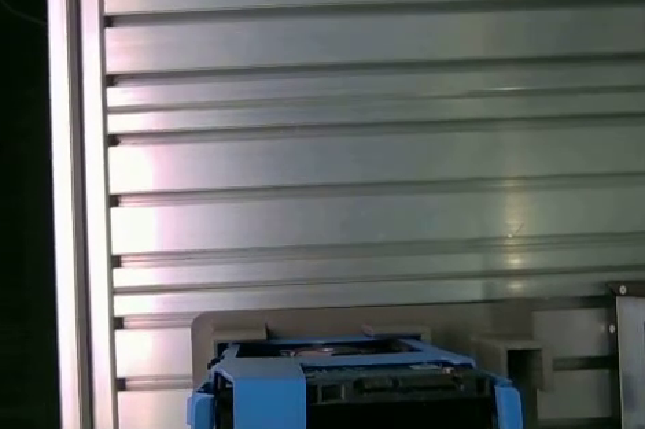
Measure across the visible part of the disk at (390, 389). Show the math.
True span ≈ 11.5 cm
Opposite edges: (189, 397), (512, 385)
Span in pixels = √((512 − 189)² + (397 − 385)²) = 323 px
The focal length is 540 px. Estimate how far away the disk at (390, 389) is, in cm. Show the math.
Depth = focal length × true span ÷ span in pixels = 540 × 11.5 ÷ 323 = 19.2 cm
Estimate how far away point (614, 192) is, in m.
0.354
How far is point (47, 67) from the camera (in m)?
1.166
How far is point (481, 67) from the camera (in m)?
0.356
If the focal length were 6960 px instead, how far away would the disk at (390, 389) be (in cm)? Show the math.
Depth = focal length × true span ÷ span in pixels = 6960 × 11.5 ÷ 323 = 247.8 cm
